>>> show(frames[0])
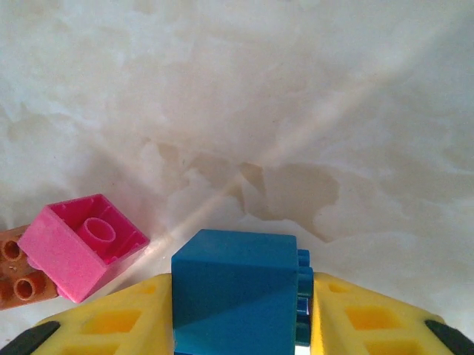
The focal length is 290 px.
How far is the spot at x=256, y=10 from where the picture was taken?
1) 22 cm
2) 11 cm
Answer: 2) 11 cm
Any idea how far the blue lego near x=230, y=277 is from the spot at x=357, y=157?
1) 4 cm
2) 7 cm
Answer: 2) 7 cm
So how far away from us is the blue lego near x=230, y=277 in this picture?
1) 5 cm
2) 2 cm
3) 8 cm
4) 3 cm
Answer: 3) 8 cm
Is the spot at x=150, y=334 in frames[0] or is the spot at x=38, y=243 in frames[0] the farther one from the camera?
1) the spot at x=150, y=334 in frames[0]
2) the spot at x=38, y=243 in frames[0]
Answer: 2) the spot at x=38, y=243 in frames[0]
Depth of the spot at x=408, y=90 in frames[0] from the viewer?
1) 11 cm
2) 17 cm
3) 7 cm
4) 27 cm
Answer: 1) 11 cm
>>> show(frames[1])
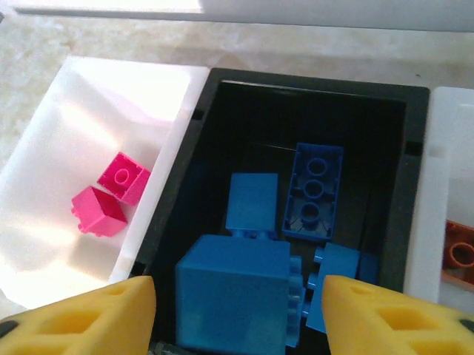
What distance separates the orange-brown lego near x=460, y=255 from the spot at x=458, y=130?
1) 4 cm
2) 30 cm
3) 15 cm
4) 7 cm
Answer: 4) 7 cm
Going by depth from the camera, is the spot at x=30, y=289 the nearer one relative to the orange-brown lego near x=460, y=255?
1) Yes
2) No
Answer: 2) No
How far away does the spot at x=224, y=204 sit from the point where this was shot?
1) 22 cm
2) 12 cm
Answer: 1) 22 cm
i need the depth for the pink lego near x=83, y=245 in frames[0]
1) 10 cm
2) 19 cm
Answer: 1) 10 cm
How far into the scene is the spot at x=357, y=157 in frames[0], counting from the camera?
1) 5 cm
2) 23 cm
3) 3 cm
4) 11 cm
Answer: 4) 11 cm
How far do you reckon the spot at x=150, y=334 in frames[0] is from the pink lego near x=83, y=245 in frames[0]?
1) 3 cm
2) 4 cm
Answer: 2) 4 cm
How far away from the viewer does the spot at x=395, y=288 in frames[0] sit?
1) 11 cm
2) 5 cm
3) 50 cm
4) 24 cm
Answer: 1) 11 cm
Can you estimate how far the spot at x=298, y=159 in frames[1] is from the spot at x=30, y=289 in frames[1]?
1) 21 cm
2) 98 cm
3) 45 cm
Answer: 1) 21 cm
